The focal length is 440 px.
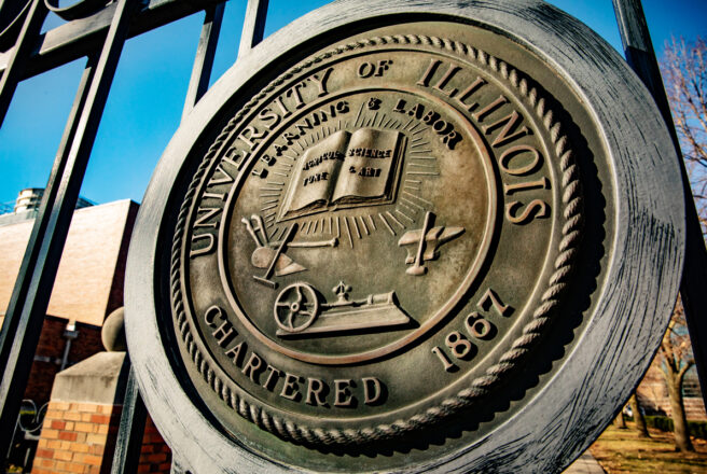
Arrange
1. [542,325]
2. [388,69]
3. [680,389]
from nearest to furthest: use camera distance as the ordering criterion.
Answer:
1. [542,325]
2. [388,69]
3. [680,389]

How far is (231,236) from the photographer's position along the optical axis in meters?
1.69

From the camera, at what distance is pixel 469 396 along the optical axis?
1.11 meters

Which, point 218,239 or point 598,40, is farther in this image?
point 218,239

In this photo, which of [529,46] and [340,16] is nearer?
[529,46]

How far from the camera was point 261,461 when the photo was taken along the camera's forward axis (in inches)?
51.7

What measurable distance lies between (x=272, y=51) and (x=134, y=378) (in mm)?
1512

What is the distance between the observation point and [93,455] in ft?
9.95

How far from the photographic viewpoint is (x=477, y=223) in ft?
4.24

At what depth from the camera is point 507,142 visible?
1.34 meters

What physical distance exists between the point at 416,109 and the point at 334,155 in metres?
0.33

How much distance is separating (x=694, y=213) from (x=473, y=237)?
0.64 m

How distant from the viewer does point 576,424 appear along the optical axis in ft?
3.35

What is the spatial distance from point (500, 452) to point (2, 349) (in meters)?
2.27

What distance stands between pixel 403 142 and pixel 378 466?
101 cm

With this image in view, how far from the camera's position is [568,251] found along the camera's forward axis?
1146 mm

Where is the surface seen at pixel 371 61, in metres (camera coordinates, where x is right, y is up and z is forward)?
(0.07, 0.68, 1.70)

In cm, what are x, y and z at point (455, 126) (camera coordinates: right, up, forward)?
(34, 36, 144)

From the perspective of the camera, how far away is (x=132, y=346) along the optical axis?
172 centimetres

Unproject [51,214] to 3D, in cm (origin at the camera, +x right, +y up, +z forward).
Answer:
(-155, 11, 224)

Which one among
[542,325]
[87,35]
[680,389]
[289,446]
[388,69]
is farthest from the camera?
[680,389]

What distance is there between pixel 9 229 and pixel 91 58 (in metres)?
22.7

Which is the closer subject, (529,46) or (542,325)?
(542,325)
